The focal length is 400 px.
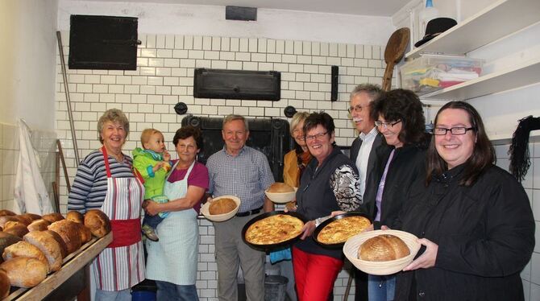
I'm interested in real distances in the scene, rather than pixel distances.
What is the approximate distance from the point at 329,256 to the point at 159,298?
1649mm

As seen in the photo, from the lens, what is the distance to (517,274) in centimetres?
154

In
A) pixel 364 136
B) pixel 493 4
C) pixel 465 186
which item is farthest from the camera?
pixel 364 136

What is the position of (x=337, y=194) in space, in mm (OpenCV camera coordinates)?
(418, 273, 2461)

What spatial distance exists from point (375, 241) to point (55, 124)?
3599 millimetres

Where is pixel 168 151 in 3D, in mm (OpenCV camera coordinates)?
(-1045, 12, 4098)

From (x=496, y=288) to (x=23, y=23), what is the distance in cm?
380

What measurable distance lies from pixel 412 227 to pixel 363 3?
3.00 meters

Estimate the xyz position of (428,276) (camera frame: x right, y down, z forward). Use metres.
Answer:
(0.64, 0.51, 1.61)

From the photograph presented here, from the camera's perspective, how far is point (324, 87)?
4305mm

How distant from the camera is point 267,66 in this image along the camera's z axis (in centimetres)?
424

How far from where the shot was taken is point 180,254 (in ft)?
10.5

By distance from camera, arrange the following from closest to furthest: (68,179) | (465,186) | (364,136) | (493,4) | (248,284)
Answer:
(465,186), (493,4), (364,136), (248,284), (68,179)

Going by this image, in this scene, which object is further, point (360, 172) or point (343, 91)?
point (343, 91)

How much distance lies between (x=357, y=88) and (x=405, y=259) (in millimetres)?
1544

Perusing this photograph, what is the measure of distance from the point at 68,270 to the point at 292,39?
10.7 feet

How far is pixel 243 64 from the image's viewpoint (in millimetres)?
4211

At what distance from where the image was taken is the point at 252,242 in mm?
2492

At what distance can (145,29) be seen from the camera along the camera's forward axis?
4.12 metres

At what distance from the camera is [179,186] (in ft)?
10.8

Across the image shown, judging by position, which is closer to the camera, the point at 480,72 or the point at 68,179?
the point at 480,72

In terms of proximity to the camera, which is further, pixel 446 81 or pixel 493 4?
pixel 446 81

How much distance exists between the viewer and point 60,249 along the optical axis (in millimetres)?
1810
